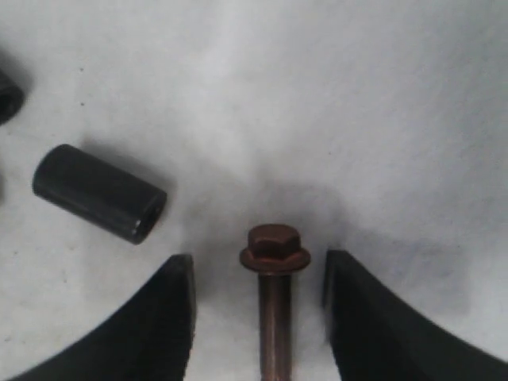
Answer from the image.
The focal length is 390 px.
- The length of the black sleeve at <99, 193> is what? Give it in centimetres. No need to be exact. Just the number.
= 4
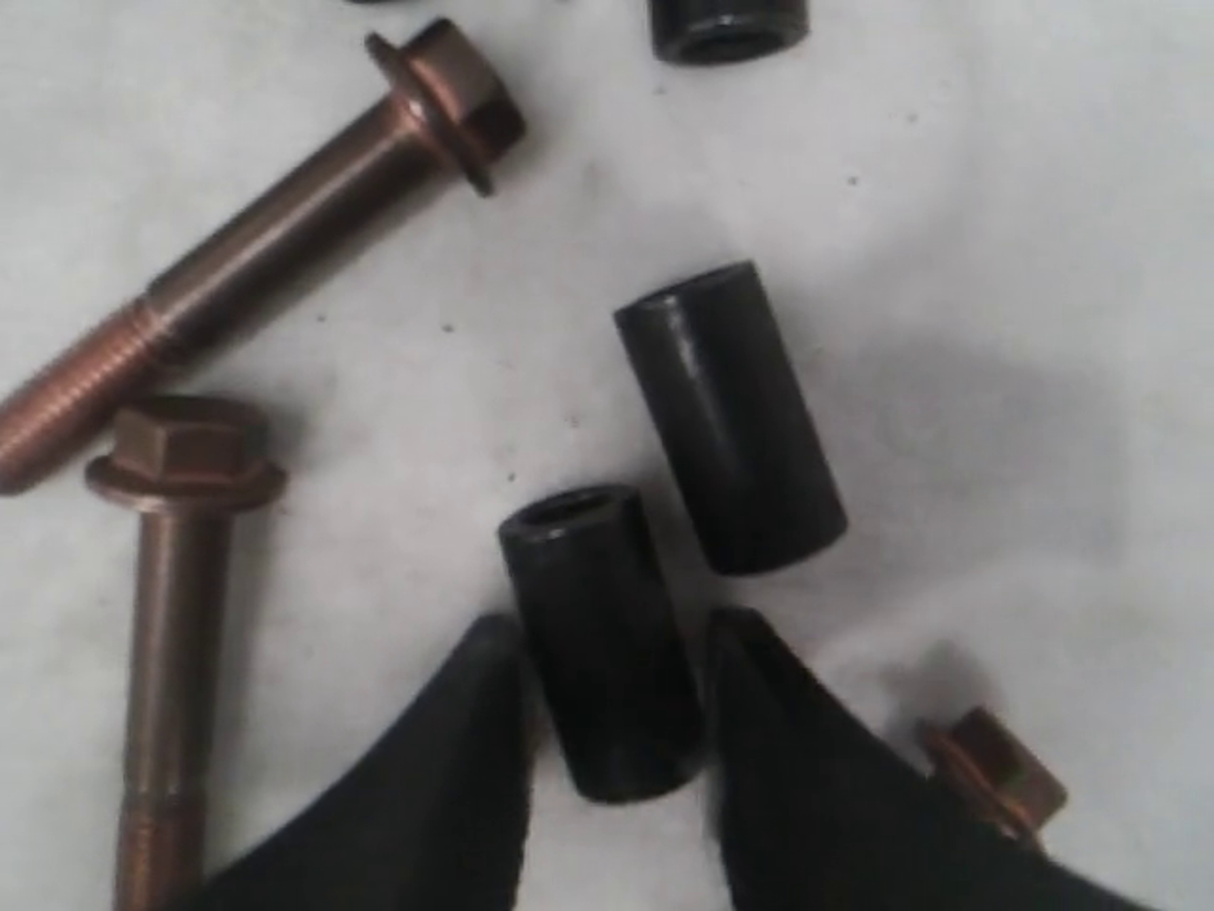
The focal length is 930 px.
- The length of the sleeve at <590, 655> is what? Give it in centimetres. No need to be exact. Just the number.
= 4
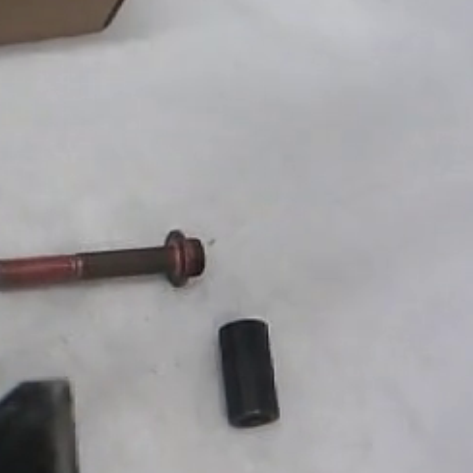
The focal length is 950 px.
- The length of the loose sleeve at <251, 373> is what? Give it in centimetres. No need to be exact. Just the number.
= 4
